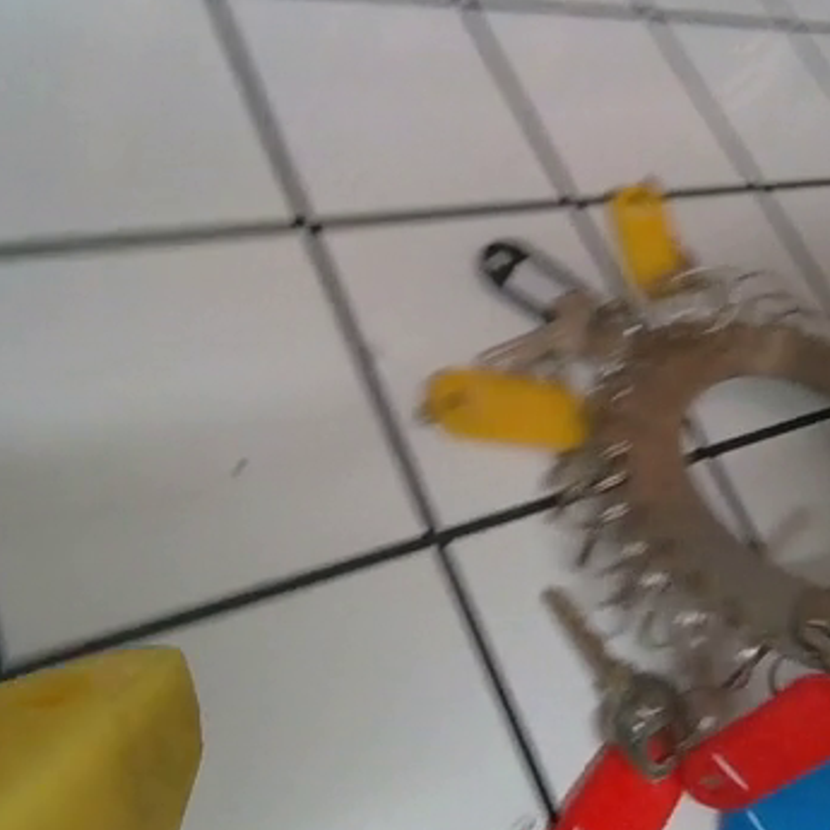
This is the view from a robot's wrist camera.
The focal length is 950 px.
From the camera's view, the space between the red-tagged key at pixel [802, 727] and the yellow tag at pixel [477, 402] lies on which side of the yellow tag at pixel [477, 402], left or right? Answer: right
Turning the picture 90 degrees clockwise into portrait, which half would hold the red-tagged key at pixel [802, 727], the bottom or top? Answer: bottom
